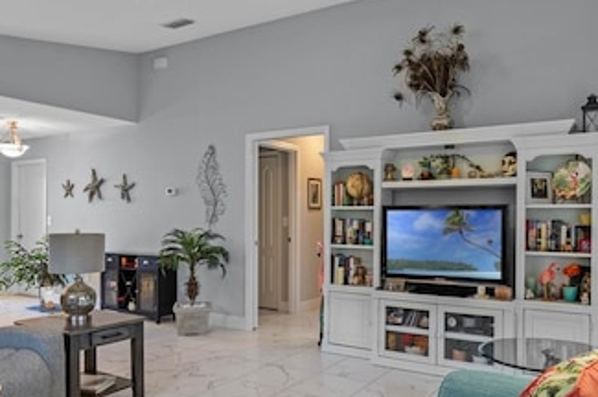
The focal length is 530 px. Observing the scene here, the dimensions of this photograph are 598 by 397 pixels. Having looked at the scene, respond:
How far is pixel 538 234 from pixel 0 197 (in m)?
8.35

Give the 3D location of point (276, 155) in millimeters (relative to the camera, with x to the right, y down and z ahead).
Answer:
(-280, -559, 7200)

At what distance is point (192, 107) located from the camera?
6526 millimetres

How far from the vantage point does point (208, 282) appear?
6281 mm

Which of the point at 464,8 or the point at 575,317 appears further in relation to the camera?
the point at 464,8

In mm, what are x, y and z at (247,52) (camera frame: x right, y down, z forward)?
(-554, -1594, 6046)

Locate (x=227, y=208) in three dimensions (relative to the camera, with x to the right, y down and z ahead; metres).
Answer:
(-0.81, 0.13, 6.17)

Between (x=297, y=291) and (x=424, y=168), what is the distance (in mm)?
3133

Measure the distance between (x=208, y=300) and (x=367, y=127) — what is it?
2.79 meters

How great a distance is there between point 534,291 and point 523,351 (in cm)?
170

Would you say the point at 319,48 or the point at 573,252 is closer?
the point at 573,252

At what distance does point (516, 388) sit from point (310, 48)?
4.31m

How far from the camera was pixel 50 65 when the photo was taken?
6.14 meters

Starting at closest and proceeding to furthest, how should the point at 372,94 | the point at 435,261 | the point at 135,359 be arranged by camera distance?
the point at 135,359 → the point at 435,261 → the point at 372,94

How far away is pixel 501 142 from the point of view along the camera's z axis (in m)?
4.29

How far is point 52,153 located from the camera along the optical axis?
829 cm

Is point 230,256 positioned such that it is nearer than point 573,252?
No

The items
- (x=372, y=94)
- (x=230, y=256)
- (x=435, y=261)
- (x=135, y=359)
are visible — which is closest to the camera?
(x=135, y=359)

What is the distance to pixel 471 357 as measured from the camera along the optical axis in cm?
406

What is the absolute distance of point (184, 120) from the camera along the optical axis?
661 centimetres

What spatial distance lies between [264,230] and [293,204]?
0.54 meters

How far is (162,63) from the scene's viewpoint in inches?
268

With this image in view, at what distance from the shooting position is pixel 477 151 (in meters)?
4.44
